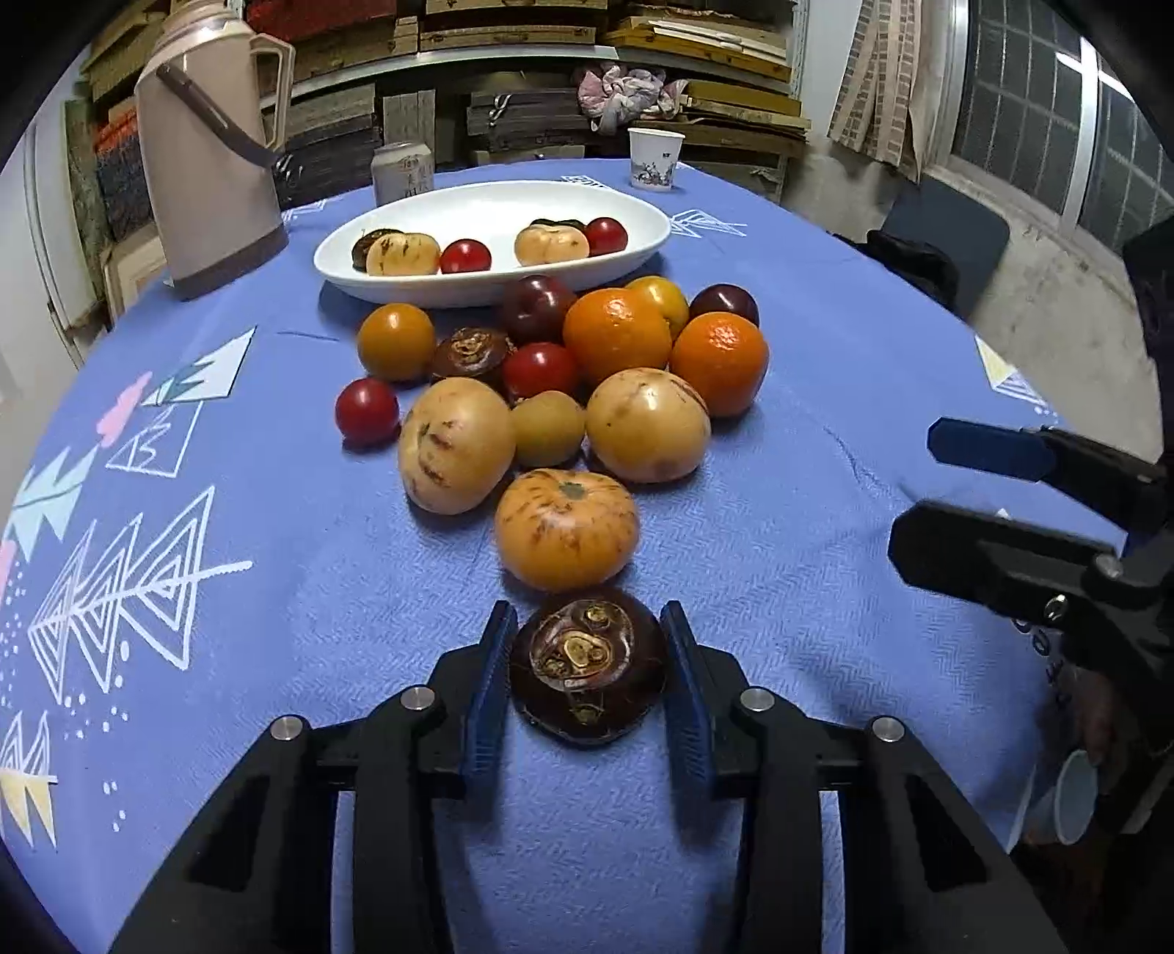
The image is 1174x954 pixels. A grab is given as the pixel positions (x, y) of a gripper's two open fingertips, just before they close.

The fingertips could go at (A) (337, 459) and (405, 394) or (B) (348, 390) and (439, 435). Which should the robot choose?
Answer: A

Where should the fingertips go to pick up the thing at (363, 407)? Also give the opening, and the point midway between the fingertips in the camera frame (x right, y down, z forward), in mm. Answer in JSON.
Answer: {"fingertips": [[320, 448], [423, 402]], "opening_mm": 49, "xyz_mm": [-91, -32, 172]}

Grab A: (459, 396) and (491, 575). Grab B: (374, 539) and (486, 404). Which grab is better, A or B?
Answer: B

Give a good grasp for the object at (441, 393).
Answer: [[384, 507], [544, 462]]

